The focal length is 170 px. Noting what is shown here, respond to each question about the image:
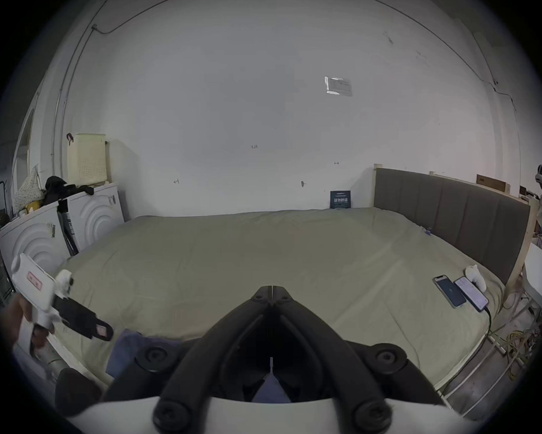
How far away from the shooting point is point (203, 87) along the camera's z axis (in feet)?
3.120

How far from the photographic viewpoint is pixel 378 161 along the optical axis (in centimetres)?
113.5

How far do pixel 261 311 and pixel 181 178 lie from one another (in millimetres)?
1330

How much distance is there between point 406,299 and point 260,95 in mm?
1359

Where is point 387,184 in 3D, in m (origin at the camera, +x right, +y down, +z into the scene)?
(0.798, -0.220, 0.952)

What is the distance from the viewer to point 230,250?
63.8 cm

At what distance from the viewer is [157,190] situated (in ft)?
3.871

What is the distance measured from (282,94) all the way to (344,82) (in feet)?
1.726

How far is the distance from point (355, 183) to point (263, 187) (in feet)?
2.375

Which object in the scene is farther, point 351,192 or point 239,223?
point 351,192

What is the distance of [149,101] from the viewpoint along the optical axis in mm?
946

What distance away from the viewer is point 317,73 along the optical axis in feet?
3.059

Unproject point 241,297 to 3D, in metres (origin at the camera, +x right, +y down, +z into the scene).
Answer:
(-0.077, 0.210, 0.399)

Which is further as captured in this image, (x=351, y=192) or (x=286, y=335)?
(x=351, y=192)

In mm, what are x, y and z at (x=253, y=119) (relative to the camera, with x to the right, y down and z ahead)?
(-127, -690, 1049)

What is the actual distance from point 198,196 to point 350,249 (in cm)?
109.5

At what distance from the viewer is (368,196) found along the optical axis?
1.219 m

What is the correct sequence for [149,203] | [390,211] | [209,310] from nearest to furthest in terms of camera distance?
[209,310], [390,211], [149,203]

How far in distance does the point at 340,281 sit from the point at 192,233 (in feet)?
2.363

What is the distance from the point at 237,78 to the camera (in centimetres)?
94.3

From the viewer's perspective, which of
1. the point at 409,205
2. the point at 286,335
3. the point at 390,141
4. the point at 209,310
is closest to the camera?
the point at 286,335

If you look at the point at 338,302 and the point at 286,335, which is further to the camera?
the point at 338,302

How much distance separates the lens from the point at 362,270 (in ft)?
1.530
